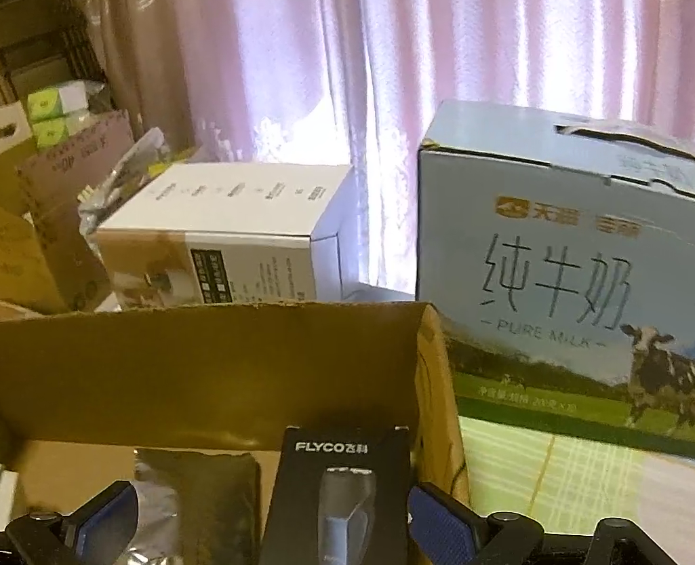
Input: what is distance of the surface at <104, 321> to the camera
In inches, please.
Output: That's 10.8 inches.
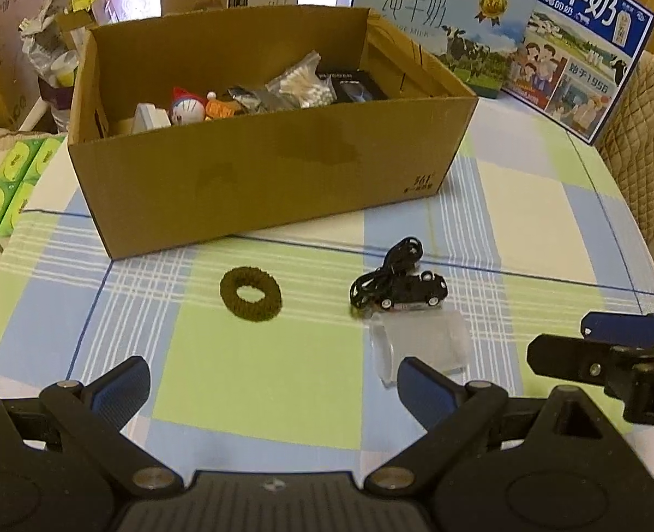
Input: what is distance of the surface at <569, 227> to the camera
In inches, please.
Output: That's 17.8 inches.
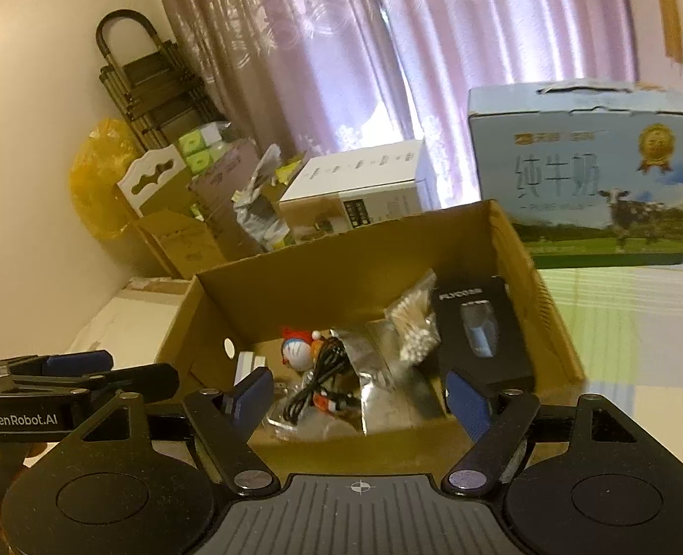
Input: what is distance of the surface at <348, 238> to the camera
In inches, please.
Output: That's 14.1 inches.
